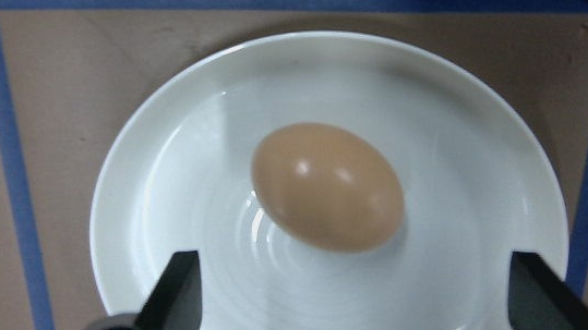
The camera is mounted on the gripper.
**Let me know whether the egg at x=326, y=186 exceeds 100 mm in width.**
no

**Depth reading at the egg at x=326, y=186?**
194 mm

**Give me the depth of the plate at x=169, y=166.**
201 mm

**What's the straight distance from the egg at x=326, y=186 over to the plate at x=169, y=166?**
63 mm

